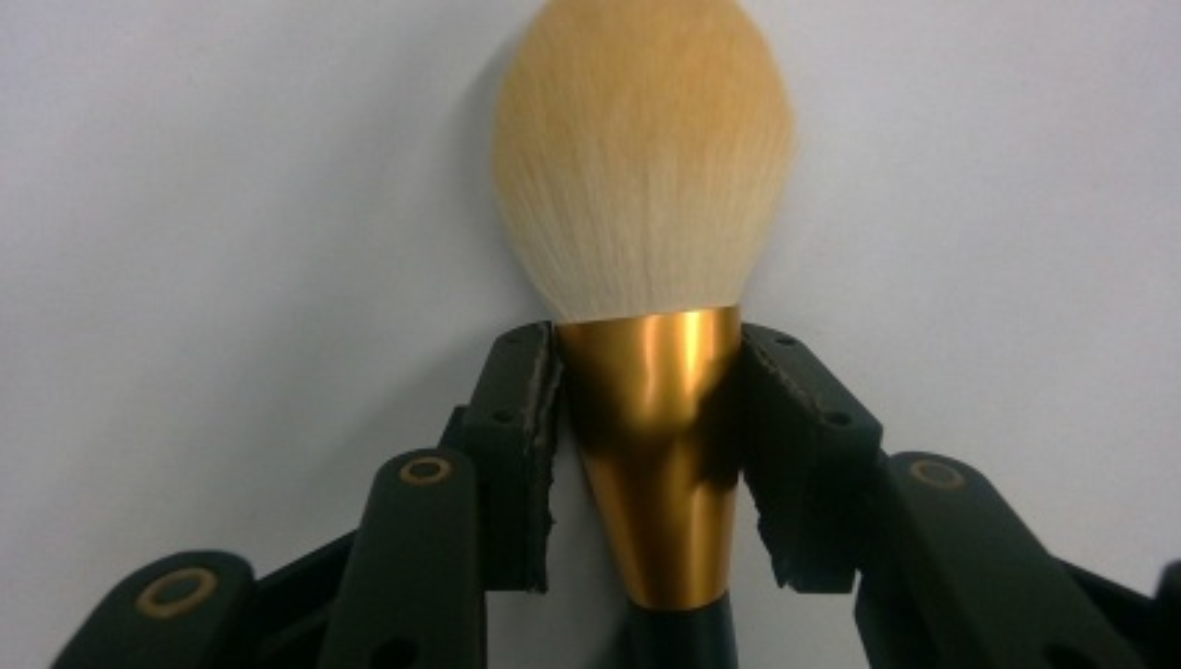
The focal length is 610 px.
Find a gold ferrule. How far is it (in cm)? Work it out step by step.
Location: (650, 363)
Edges: (647, 315), (677, 609)
Apparent size = √((677 - 647)² + (609 - 315)²) = 296 px
Physical size ≈ 4.1 cm
Distance = focal length × physical size / apparent size = 610 × 4.1 / 296 = 8.4 cm
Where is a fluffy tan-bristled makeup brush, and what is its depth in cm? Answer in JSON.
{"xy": [642, 146], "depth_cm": 6.9}
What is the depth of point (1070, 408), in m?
0.116
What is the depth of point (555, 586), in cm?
11.3
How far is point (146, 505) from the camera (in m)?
0.109
